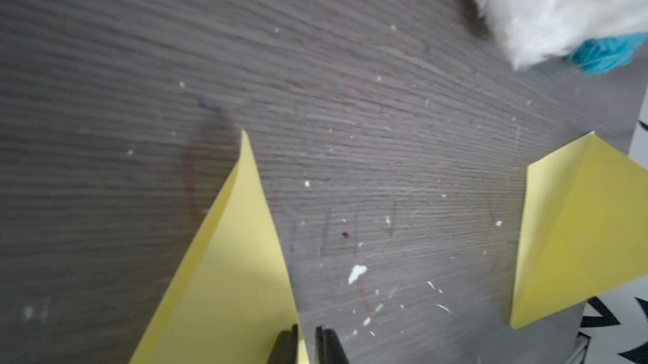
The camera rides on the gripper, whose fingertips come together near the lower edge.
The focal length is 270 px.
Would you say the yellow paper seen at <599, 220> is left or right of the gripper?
right

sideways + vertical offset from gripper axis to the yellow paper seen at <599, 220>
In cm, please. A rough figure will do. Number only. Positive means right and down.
(25, 3)

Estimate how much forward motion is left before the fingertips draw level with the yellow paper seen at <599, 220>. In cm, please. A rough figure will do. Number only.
13

